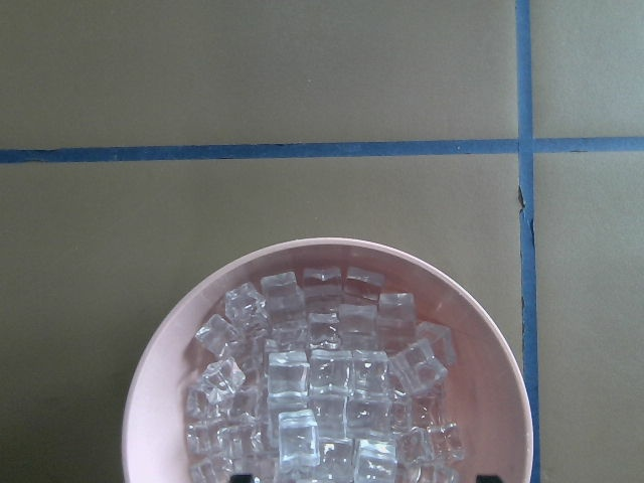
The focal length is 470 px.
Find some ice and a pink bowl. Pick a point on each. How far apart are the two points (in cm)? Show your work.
Ice: at (298, 425), depth ≈ 26.7 cm
Pink bowl: at (488, 407), depth ≈ 26.1 cm
Difference across the image ≈ 10.8 cm
Depth difference = 26.7 - 26.1 = 0.6 cm
Straight-line distance = √(difference across the image² + depth difference²) = √(10.8² + 0.6²) = 10.8 cm
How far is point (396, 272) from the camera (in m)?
0.26
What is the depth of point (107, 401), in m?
0.33
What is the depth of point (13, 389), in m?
0.33
